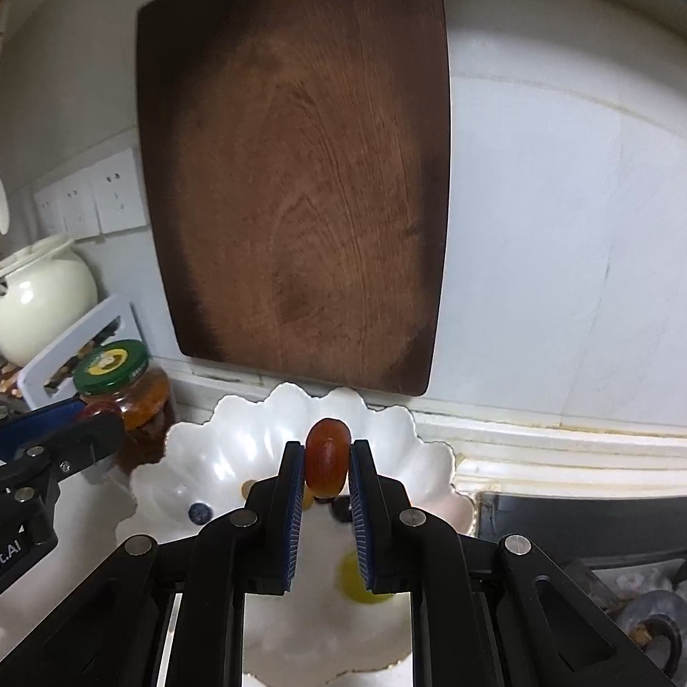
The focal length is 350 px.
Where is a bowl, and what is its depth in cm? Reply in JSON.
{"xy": [313, 635], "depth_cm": 20.2}
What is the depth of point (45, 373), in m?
0.257
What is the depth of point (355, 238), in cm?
24.3
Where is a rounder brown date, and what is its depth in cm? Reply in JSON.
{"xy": [328, 441], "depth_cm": 12.1}
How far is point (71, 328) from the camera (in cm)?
29.7
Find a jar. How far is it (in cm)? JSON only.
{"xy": [117, 377], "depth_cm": 26.4}
